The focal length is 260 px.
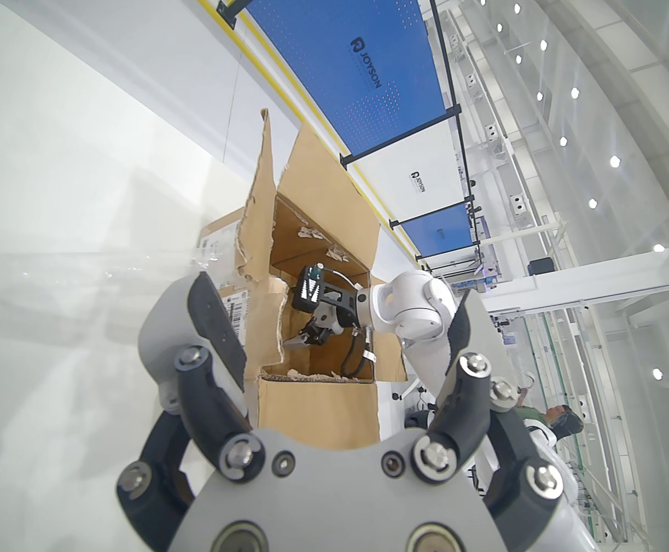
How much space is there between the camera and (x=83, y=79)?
30.9cm

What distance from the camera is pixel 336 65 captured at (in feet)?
6.269

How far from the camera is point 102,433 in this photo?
260 mm

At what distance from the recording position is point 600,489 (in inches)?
164.86

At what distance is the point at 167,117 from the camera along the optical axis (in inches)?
43.22

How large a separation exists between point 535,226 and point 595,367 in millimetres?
3128

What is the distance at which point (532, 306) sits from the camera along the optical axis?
4.799 meters

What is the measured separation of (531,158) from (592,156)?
41.74 inches

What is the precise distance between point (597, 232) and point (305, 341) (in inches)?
261.71

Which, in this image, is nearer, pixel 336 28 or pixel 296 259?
pixel 296 259

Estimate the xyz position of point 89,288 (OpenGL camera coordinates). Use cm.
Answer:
(-27.4, -1.3, -28.2)

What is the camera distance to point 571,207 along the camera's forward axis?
489.6 centimetres

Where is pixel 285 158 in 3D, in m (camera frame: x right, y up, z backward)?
(-0.349, 0.831, -1.857)

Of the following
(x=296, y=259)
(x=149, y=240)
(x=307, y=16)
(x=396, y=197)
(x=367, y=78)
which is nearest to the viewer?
(x=149, y=240)

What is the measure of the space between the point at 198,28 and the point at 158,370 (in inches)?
78.01

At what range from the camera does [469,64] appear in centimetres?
498.5

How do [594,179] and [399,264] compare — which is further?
[594,179]

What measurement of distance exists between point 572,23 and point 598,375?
6.514 metres

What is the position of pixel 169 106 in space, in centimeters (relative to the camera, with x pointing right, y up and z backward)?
(-72.4, 74.1, -111.9)

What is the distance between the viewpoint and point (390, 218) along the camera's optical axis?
3.688 meters

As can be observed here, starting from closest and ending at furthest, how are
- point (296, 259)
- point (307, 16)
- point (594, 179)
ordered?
point (296, 259) < point (307, 16) < point (594, 179)

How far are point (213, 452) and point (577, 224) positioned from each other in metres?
6.852
